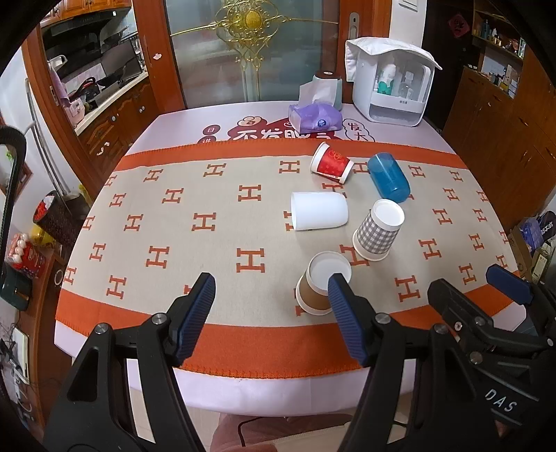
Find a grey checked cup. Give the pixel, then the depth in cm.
(379, 231), 29 cm
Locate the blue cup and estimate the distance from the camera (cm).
(388, 177), 40 cm
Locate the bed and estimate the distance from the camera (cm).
no bed in this image
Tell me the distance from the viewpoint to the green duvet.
green duvet not found
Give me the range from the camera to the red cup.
approx. 41 cm
